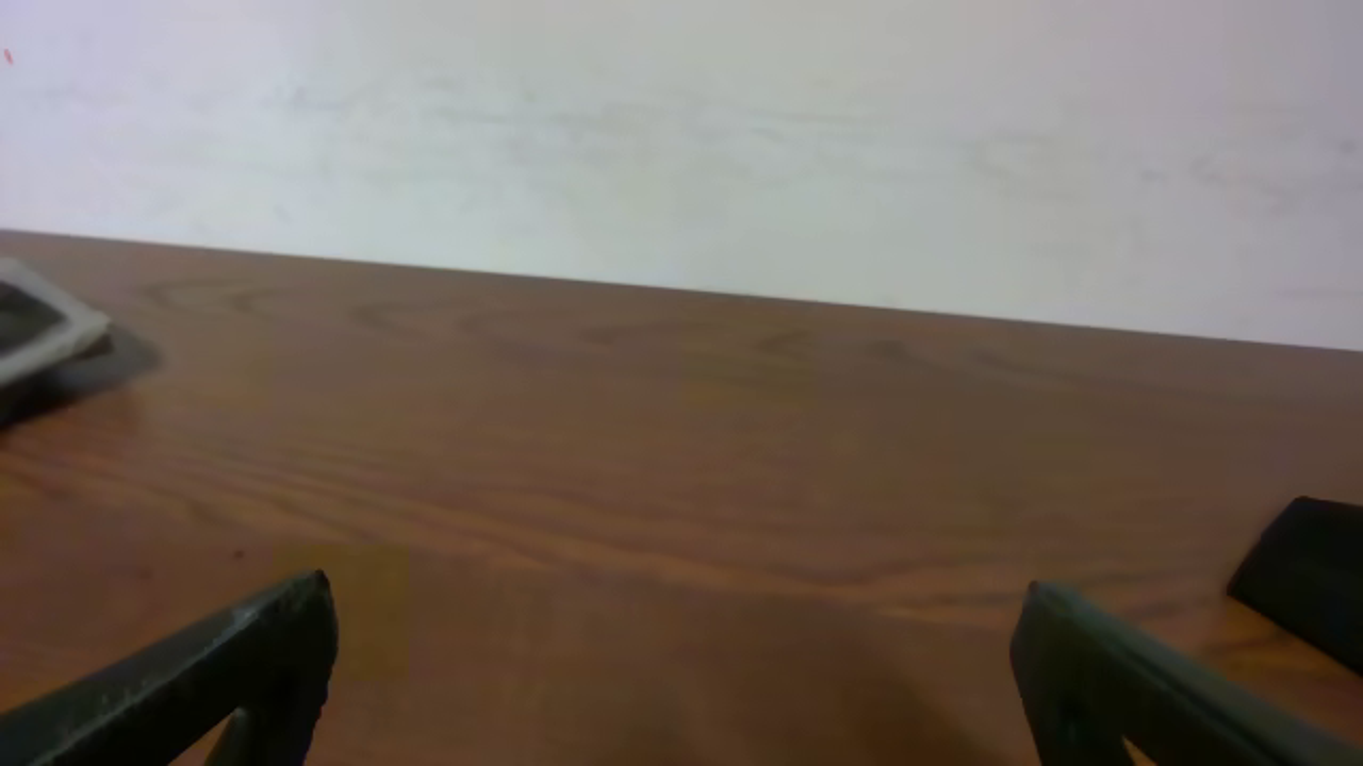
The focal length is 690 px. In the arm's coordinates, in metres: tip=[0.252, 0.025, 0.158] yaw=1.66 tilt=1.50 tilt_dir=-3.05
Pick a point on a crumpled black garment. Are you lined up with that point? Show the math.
Crumpled black garment: at (1310, 564)
Going straight down, the gripper lands: below the image
Error right in the image ≈ 0.280 m
Error up in the image ≈ 0.164 m
Image right, in the arm's axes = (cos(yaw), sin(yaw)) = (cos(1.66), sin(1.66)) = (-0.089, 0.996)
Image up, in the arm's axes = (-sin(yaw), cos(yaw)) = (-0.996, -0.089)
Move = error right × image right + error up × image up = 0.280 × (-0.089, 0.996) + 0.164 × (-0.996, -0.089) = (-0.188, 0.264) m
Target = tip + move = (0.252, 0.025) + (-0.188, 0.264) = (0.064, 0.289) m
Length of the move = √((-0.188)² + 0.264²) = 0.324 m
Lined up (within 0.02 m)? 0.324 ≥ 0.02, so no
